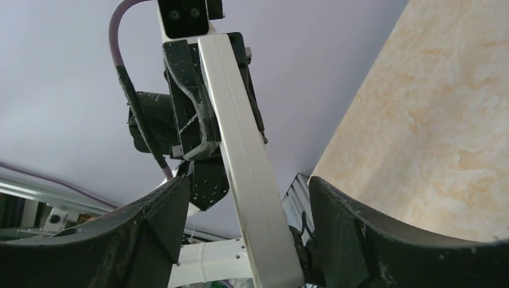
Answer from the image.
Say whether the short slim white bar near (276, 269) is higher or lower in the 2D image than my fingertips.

The short slim white bar near (276, 269) is lower in the 2D image.

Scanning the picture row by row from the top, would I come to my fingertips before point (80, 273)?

Yes.

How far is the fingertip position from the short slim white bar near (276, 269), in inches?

The short slim white bar near (276, 269) is 2.1 inches away.

